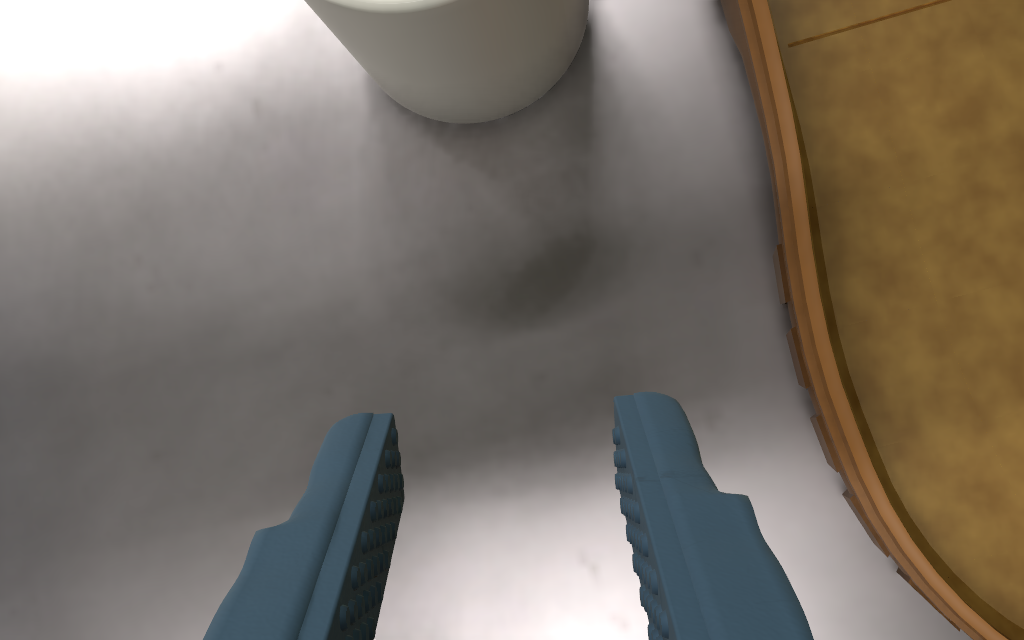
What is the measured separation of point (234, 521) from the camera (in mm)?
305

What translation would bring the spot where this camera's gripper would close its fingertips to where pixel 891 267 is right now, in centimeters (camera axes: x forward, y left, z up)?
(9.8, -10.5, 3.6)

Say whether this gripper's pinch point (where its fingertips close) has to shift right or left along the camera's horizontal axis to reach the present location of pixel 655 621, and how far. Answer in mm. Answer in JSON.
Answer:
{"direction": "right", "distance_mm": 18}

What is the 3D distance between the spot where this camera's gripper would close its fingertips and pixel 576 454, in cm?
12.9

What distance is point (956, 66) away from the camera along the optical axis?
0.268 meters

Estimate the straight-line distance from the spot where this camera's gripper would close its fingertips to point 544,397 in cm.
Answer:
13.0

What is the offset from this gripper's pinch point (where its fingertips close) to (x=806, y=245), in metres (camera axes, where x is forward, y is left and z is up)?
(0.088, -0.079, 0.042)

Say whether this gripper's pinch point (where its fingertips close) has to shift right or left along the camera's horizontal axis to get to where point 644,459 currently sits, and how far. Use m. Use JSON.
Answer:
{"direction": "right", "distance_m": 0.020}

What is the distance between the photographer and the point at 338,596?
11.3 cm

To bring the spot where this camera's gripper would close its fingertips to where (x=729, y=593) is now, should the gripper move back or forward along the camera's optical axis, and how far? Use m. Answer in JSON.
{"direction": "back", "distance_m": 0.062}

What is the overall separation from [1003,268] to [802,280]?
0.185 feet

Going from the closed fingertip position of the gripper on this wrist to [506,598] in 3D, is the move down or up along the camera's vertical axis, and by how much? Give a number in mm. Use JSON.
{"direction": "down", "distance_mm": 62}

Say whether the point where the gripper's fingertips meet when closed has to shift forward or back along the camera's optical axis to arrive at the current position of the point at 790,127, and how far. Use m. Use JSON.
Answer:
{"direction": "forward", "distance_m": 0.087}

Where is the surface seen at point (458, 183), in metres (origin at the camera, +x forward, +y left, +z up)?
(0.306, 0.017, 0.043)

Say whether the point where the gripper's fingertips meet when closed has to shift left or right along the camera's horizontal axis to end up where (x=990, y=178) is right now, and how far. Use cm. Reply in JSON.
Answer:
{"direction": "right", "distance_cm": 13.2}

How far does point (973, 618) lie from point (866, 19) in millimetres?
162

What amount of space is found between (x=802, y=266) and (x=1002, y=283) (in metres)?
0.056

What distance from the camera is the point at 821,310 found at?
25.3cm

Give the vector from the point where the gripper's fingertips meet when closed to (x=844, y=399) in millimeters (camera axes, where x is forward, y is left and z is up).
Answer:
(84, -87, 1)

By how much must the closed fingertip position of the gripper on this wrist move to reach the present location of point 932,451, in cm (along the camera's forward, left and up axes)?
(9.2, -11.4, -1.3)
